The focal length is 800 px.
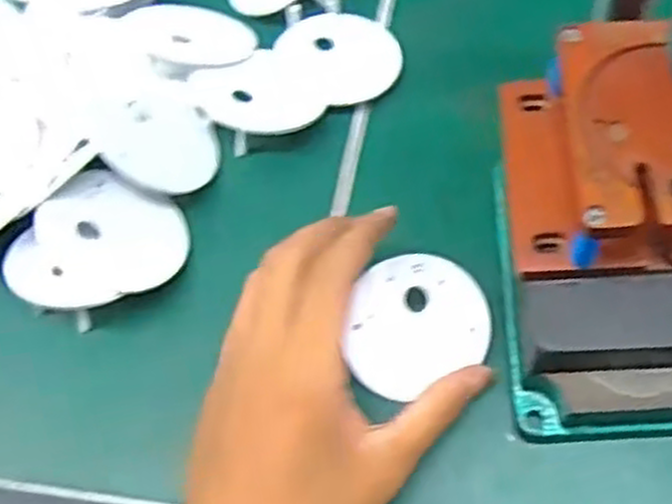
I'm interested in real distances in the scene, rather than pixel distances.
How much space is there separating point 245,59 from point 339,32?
0.05m

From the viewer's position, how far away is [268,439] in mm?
294

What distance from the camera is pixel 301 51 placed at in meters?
0.43

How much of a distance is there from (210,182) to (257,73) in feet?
0.20

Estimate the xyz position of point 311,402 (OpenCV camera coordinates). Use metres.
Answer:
(-0.008, 0.055, 0.298)

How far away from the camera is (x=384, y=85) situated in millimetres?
417

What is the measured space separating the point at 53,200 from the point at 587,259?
23.1cm

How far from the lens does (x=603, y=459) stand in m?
0.33

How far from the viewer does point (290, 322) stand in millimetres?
311

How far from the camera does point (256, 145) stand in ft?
1.35

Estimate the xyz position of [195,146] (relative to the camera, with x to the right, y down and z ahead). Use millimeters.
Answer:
(-66, -51, 403)

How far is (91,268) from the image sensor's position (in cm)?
37.3

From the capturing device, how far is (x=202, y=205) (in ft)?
1.32

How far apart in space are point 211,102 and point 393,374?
0.16m

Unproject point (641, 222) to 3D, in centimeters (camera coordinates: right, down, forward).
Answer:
(10.2, -1.0, 25.7)

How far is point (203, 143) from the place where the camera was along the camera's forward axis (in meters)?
0.41

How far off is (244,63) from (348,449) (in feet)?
0.71
